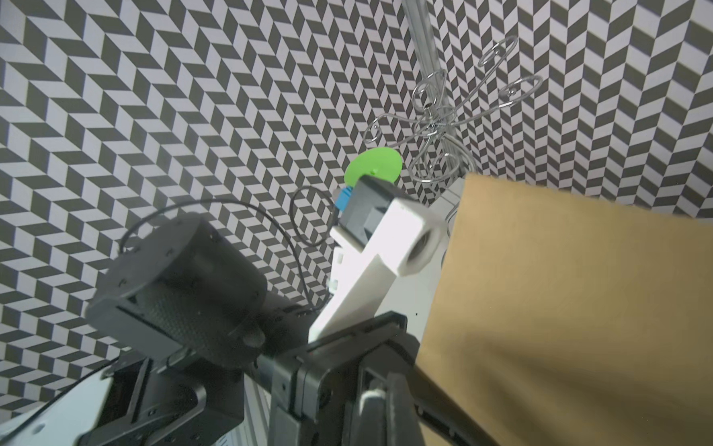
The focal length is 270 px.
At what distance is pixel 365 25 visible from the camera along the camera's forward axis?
0.52 m

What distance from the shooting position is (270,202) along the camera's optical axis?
0.55m

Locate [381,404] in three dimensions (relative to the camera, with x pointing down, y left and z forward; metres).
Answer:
(0.049, -0.007, 0.075)

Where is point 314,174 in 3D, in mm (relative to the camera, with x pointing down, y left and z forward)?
(-94, 86, 575)

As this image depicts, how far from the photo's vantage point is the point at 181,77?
40.7 cm

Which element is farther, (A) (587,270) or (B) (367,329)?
(B) (367,329)

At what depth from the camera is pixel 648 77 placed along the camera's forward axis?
337mm

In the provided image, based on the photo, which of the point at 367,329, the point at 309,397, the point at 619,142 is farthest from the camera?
the point at 619,142

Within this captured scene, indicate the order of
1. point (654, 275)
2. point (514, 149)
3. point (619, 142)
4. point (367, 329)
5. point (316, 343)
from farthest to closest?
point (514, 149), point (619, 142), point (367, 329), point (316, 343), point (654, 275)

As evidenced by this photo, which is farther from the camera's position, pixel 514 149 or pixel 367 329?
pixel 514 149

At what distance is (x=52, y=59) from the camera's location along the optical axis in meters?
0.34

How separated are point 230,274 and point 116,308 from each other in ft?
0.18

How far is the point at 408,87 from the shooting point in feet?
2.05

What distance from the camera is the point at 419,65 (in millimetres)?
618

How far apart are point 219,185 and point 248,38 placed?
0.23 m

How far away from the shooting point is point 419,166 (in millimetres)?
705

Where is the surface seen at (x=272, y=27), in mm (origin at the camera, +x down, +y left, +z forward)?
(-288, 131, 442)

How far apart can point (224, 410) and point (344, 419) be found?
3.65 inches

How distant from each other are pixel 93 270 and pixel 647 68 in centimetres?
82.8

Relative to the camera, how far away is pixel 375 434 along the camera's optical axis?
0.213 ft

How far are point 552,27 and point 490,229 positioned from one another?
1.517 ft

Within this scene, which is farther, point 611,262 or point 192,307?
point 192,307

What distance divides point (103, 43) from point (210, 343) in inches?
16.30
